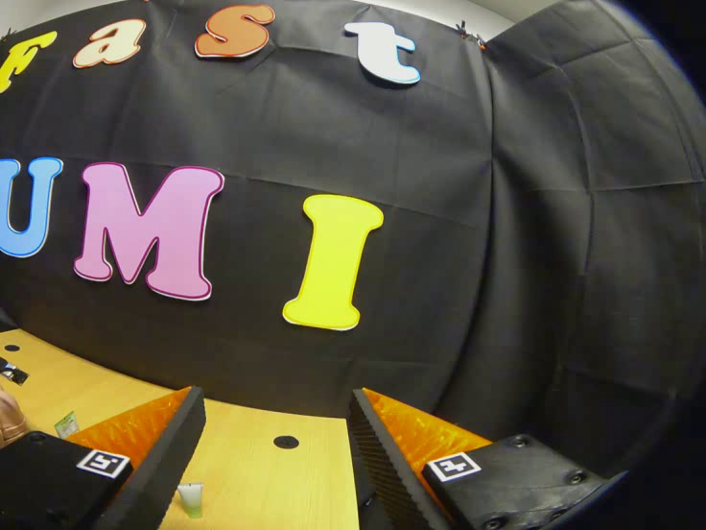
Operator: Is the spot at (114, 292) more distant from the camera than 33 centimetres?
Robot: Yes.
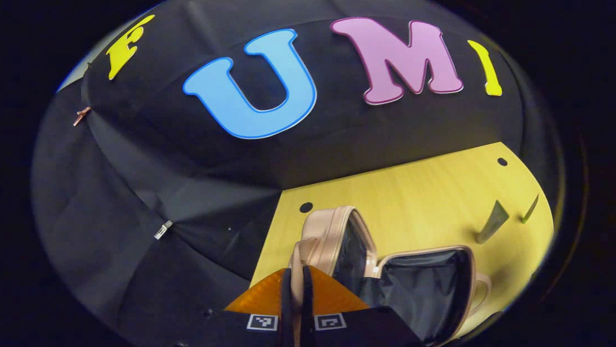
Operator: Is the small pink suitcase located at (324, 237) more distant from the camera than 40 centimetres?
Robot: No.
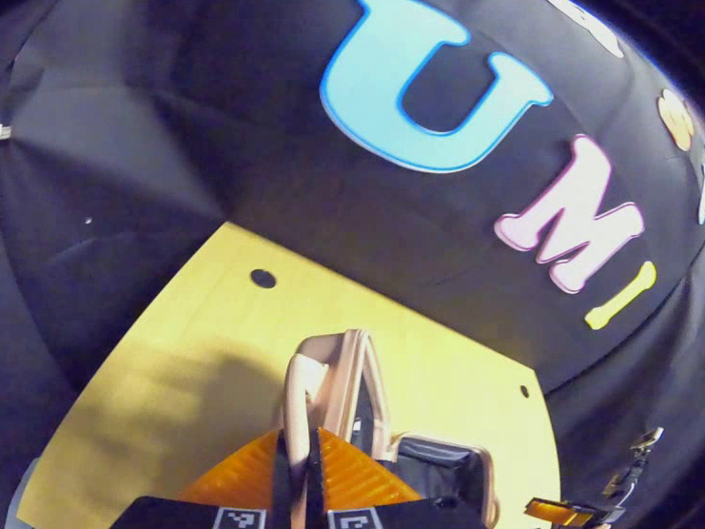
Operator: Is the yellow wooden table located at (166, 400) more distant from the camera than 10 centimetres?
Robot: Yes.
